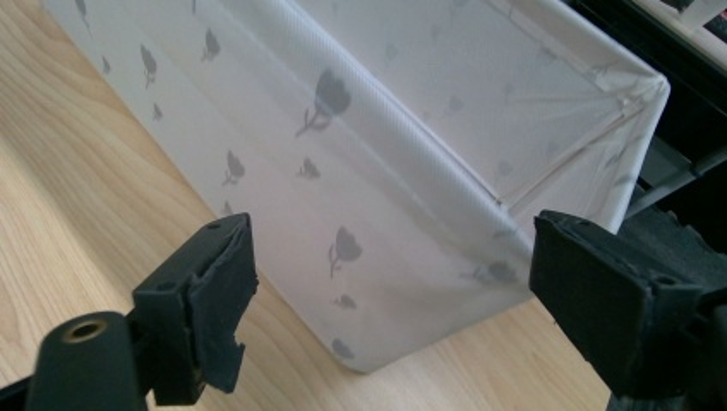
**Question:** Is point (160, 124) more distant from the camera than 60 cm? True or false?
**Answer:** False.

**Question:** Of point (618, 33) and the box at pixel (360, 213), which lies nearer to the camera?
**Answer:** The box at pixel (360, 213).

